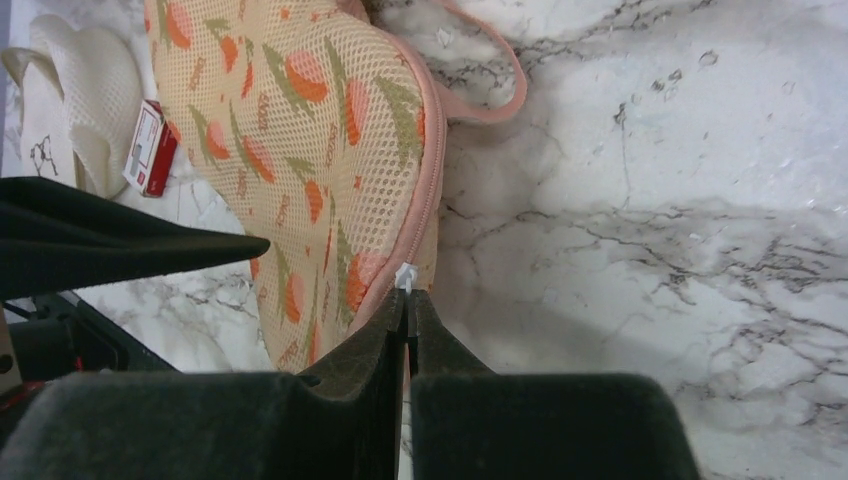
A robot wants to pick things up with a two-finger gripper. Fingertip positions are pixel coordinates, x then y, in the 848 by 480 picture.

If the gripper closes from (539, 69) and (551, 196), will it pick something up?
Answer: No

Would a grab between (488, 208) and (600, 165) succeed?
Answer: No

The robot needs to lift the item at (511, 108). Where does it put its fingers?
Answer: [[466, 73], [542, 155]]

